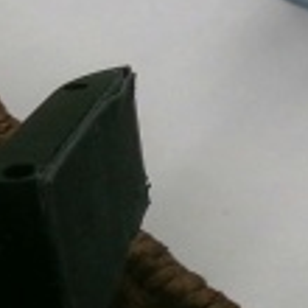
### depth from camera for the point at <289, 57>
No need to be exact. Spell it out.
Thirty centimetres.

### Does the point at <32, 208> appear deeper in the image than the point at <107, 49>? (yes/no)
No.

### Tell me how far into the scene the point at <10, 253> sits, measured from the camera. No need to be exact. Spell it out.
Eight centimetres.

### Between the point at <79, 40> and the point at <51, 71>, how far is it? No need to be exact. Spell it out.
Two centimetres.

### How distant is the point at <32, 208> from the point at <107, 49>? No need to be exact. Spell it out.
Twenty-four centimetres.

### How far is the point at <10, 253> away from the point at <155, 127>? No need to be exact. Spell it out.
Twenty centimetres.

